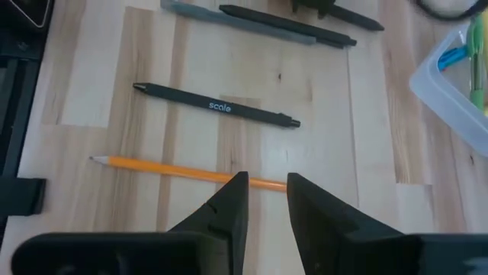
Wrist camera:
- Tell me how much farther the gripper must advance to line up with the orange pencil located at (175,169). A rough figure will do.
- 8 centimetres
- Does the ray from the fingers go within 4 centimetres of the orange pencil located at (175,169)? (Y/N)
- N
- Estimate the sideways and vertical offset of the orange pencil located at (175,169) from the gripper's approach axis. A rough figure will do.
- 7 centimetres left, 4 centimetres down
